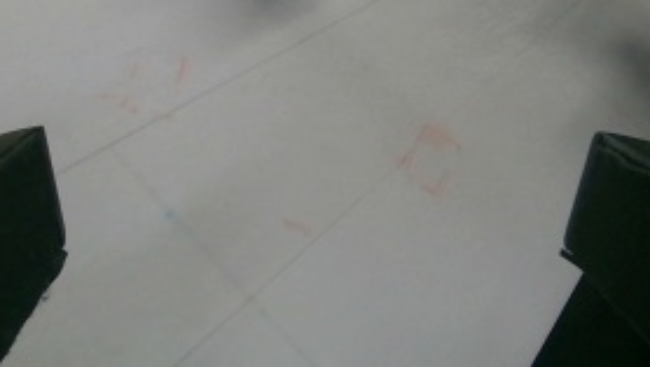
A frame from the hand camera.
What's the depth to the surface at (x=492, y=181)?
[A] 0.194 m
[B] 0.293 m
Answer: B
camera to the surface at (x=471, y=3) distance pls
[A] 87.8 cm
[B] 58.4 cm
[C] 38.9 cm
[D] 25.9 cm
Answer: C
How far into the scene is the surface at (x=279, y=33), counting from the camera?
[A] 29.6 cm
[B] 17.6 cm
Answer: A
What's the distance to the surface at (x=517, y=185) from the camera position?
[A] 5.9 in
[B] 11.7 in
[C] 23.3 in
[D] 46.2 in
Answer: B
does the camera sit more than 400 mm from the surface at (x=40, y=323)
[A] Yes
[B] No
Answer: B
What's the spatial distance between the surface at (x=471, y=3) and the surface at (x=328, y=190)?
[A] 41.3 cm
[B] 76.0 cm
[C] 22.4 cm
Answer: C
